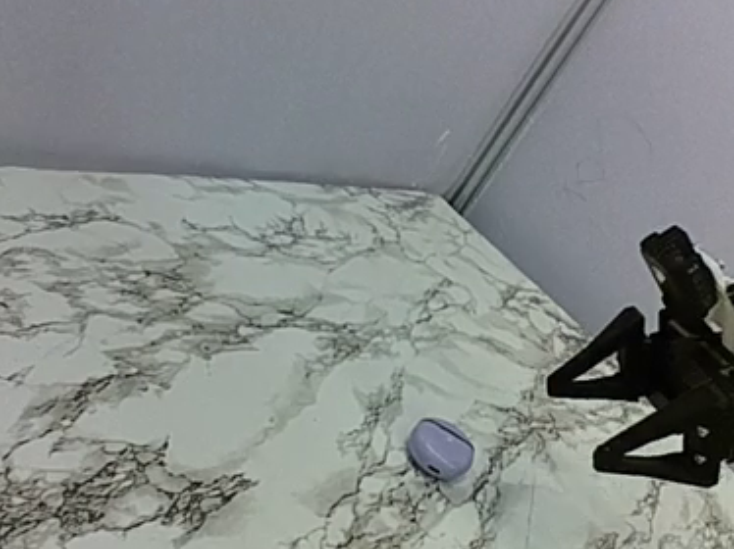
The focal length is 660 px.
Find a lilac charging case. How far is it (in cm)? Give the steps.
Pixel: (442, 453)
Edge pixels: (412, 431), (468, 468)
Apparent size = √((468 - 412)² + (468 - 431)²) = 67 px
True size ≈ 4.7 cm
Depth = focal length × true size / apparent size = 660 × 4.7 / 67 = 46.3 cm
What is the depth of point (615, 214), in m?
0.869
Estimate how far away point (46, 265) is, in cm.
39.5
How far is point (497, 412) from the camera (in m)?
0.563
